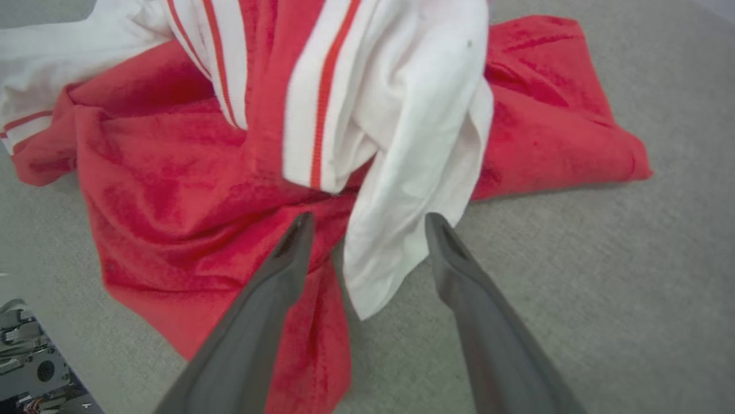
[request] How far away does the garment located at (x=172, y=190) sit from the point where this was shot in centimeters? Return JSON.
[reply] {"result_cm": 11.6}
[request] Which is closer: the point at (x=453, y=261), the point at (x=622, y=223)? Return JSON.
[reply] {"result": "point at (x=453, y=261)"}
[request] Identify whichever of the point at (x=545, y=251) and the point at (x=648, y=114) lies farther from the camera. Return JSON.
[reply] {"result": "point at (x=648, y=114)"}
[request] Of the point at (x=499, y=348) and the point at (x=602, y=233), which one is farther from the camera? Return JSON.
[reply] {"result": "point at (x=602, y=233)"}
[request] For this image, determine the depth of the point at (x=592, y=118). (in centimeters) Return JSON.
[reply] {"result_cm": 14.1}
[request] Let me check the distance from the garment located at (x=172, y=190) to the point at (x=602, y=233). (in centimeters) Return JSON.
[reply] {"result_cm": 20.1}
